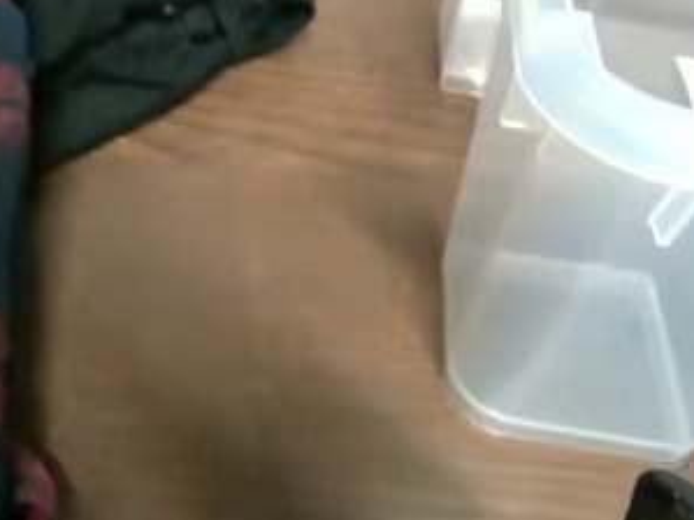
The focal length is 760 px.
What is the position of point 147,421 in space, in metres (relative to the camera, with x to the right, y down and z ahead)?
(-0.062, 0.050, 0.228)

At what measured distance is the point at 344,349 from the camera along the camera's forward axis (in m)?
0.26

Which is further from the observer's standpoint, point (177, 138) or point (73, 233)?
point (177, 138)

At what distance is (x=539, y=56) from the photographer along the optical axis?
0.14 meters

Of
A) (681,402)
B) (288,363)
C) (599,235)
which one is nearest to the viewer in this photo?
(599,235)

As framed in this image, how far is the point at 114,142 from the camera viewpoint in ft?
0.99

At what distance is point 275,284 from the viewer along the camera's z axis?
270mm

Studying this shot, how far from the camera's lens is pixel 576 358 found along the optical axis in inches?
8.37

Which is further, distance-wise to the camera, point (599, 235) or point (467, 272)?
point (467, 272)

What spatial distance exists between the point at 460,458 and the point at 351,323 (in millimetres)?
57

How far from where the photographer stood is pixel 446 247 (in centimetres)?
28.2

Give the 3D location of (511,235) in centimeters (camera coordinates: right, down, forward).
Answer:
(3.9, -0.6, 19.1)

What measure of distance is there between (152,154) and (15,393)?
0.12 metres

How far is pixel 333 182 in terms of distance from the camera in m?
0.31

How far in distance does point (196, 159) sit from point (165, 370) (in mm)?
99

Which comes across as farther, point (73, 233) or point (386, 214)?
point (386, 214)

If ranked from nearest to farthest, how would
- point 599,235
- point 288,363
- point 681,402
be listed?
point 599,235
point 681,402
point 288,363

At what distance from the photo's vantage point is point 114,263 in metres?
0.26

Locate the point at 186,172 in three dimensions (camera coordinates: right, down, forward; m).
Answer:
(-0.065, -0.035, 0.297)

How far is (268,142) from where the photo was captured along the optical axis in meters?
0.32

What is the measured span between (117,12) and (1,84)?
0.10 meters

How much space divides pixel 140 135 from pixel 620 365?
0.20 meters

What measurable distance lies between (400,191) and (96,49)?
0.14m
